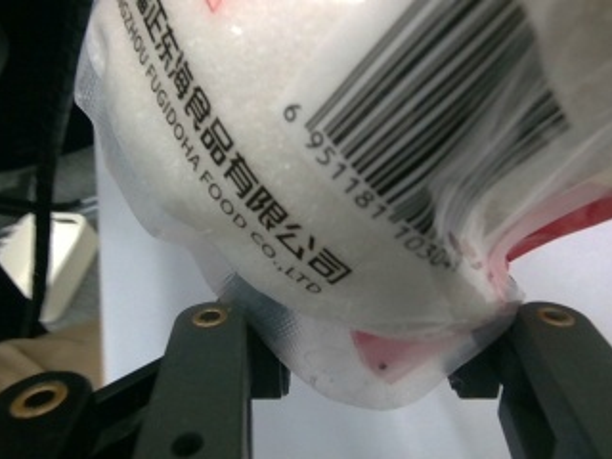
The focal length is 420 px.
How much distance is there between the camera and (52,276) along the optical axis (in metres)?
1.020

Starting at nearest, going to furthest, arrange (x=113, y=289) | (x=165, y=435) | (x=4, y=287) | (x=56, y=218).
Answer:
(x=165, y=435)
(x=113, y=289)
(x=4, y=287)
(x=56, y=218)

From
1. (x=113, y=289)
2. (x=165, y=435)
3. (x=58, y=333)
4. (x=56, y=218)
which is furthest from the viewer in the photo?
(x=56, y=218)

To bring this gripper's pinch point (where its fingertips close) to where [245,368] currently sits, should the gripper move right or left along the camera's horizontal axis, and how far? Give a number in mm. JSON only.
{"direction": "left", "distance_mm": 23}

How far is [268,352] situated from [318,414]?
9.5 centimetres

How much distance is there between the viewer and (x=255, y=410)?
165mm

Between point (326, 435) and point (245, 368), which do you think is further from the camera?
point (326, 435)

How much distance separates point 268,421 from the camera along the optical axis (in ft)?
0.530

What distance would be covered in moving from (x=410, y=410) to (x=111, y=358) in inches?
5.25

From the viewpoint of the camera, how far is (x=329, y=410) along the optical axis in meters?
0.159

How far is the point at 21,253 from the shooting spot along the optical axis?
1078mm

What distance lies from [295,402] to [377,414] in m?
0.032

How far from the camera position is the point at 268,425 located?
161 millimetres

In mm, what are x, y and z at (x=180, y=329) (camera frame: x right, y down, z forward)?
(-21, 17, 71)

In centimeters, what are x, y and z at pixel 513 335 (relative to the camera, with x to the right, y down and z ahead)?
(3.5, 1.8, 6.9)

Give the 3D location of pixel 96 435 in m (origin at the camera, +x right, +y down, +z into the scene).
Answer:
(-0.030, 0.030, 0.062)

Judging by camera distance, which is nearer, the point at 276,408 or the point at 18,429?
the point at 18,429

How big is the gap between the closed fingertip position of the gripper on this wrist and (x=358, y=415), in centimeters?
7.8

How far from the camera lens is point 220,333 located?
0.232 ft

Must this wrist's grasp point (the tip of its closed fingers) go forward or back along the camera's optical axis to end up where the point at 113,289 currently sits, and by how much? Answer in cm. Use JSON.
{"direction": "forward", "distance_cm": 10.4}

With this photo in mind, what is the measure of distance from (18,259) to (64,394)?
1222mm

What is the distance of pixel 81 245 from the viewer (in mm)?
1090

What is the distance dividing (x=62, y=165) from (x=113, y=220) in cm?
128.9

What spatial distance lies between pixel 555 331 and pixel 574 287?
123 mm

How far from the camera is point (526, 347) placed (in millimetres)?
65

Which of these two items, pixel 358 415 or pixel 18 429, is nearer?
pixel 18 429

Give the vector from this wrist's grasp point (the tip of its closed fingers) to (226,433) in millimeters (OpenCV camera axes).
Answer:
(-24, 18, -61)
